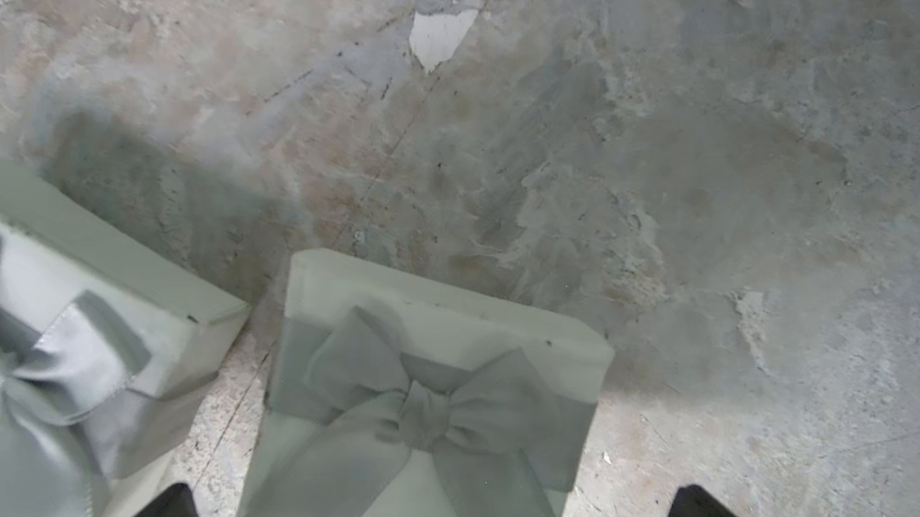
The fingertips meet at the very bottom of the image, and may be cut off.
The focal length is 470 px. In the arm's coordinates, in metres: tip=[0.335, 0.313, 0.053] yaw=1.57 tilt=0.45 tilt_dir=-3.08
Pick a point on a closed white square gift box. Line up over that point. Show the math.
Closed white square gift box: at (420, 447)
Spot straight below the gripper: (431, 489)
Error right in the picture ≈ -0.002 m
Error up in the picture ≈ 0.008 m
Picture right, in the arm's axes = (cos(yaw), sin(yaw)) = (cos(1.57), sin(1.57)) = (0.001, 1.000)
Picture up, in the arm's axes = (-sin(yaw), cos(yaw)) = (-1.000, 0.001)
Move = error right × picture right + error up × picture up = -0.002 × (0.001, 1.000) + 0.008 × (-1.000, 0.001) = (-0.008, -0.002) m
Goal = tip + move = (0.335, 0.313) + (-0.008, -0.002) = (0.327, 0.311) m
Length of the move = √((-0.008)² + (-0.002)²) = 0.008 m
Lined up before the move (within 0.02 m)? 0.008 < 0.02, so yes
